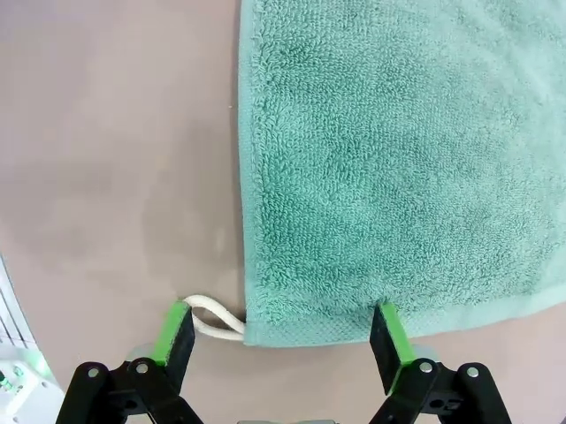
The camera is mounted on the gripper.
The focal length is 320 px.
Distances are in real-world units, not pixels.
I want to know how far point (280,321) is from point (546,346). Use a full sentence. The vector from point (280,321) to point (546,346) has a length of 23.0 cm.
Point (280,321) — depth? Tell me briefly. In camera coordinates, point (280,321) has a depth of 14.7 cm.
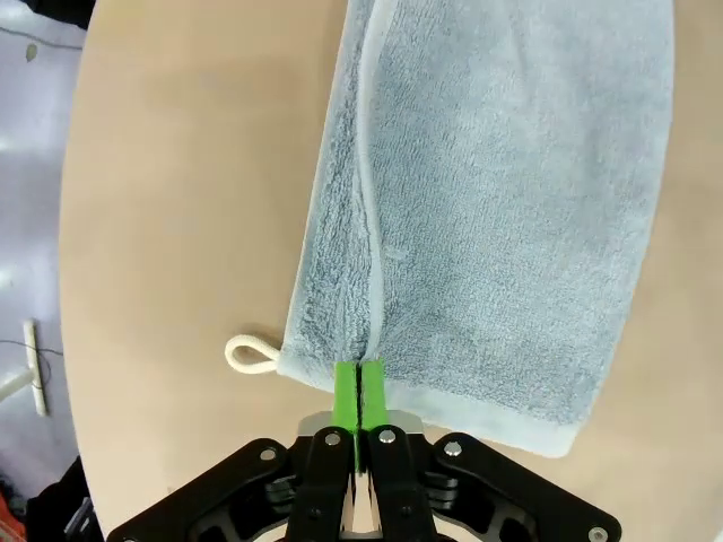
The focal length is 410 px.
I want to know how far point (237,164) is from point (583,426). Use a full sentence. The vector from point (237,164) to point (583,426) has a length of 24.1 cm.
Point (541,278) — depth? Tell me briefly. In camera coordinates, point (541,278) has a depth of 18.9 cm.
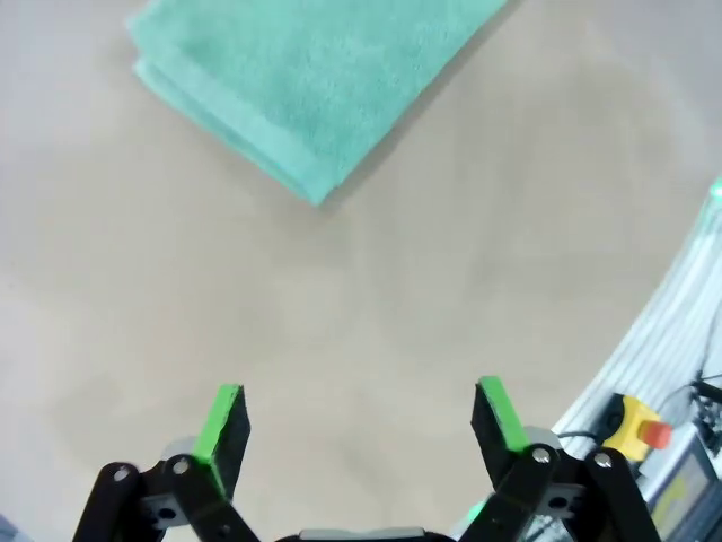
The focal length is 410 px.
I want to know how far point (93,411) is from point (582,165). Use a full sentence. The vector from point (93,411) to point (582,165) has a length of 41.2 cm.
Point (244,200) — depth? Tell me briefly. In camera coordinates, point (244,200) has a depth of 24.1 cm.
